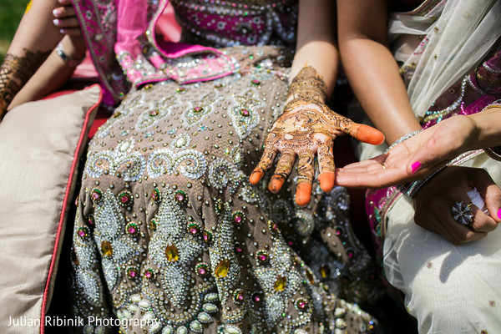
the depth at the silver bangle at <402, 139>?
~711 millimeters
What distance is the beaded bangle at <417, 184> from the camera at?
~694 millimeters
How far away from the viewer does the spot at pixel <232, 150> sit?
~747 millimeters
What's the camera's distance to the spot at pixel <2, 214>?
~720 millimeters
